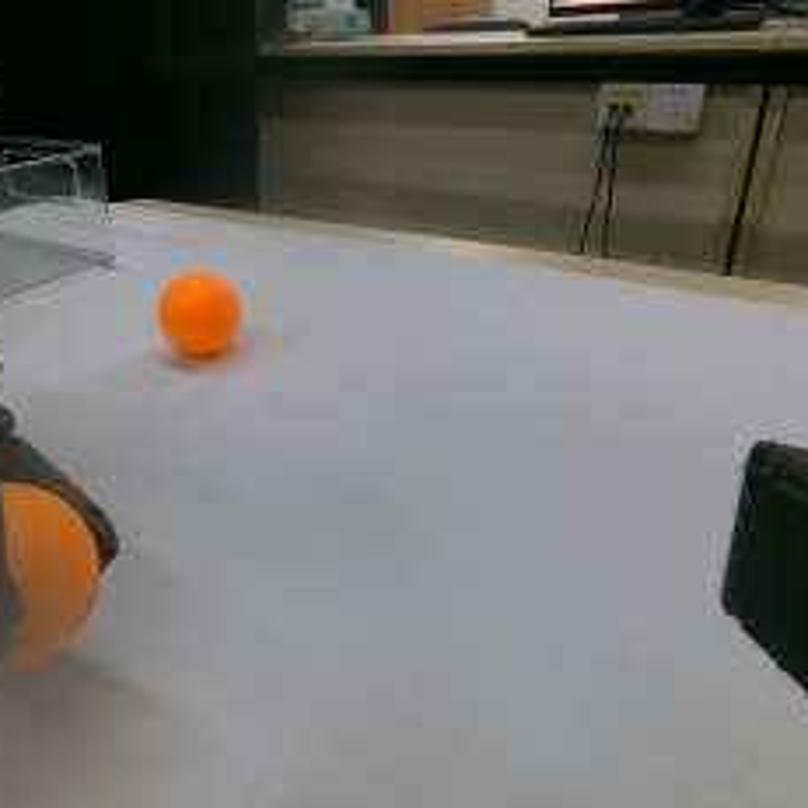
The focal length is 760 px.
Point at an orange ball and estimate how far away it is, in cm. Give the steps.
Position in the image: (201, 302)
Edge pixels: (199, 271), (199, 355)
Size in the image = 355 - 271 = 84 px
True size ~ 3.9 cm
Depth = focal length * true size / size in the image = 760 * 3.9 / 84 = 35.3 cm
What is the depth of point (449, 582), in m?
0.22
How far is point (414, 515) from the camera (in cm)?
25.0
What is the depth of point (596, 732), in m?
0.17
